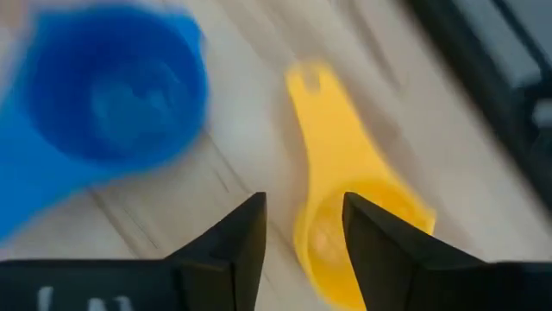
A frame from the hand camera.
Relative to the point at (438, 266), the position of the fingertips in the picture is higher.
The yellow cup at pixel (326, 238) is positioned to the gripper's right.
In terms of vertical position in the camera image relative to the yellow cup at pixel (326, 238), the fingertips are further up.
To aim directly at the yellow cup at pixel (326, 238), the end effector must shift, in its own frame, down.
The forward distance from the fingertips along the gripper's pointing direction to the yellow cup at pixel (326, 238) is 0.041 m.
